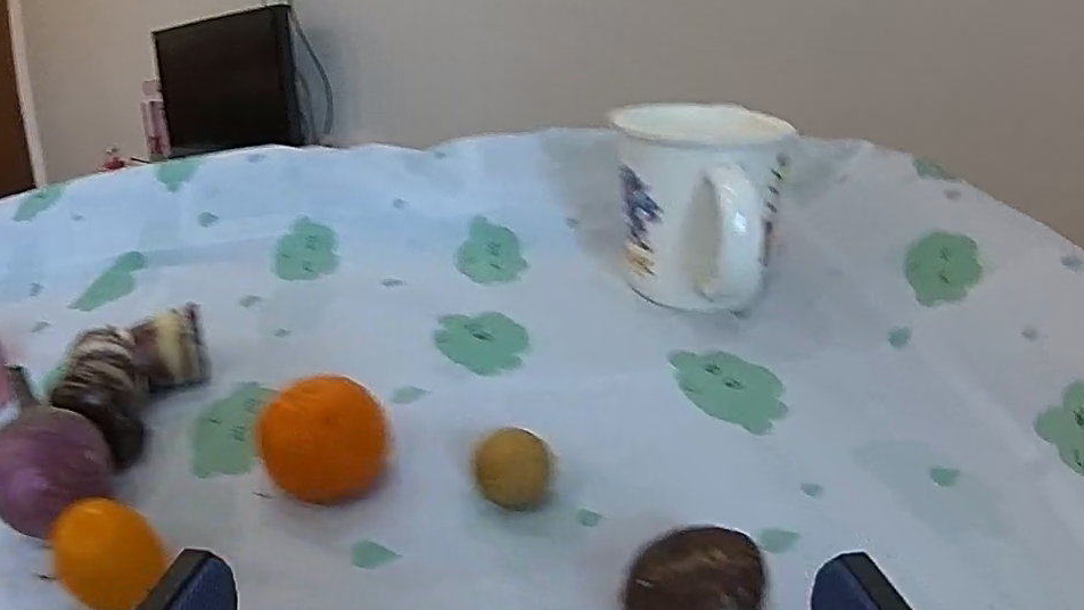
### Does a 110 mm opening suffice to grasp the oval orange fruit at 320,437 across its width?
yep

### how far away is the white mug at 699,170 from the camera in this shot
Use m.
0.317 m

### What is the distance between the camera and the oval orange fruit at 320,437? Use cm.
22.1 cm

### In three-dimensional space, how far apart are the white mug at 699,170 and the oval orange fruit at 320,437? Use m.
0.212 m

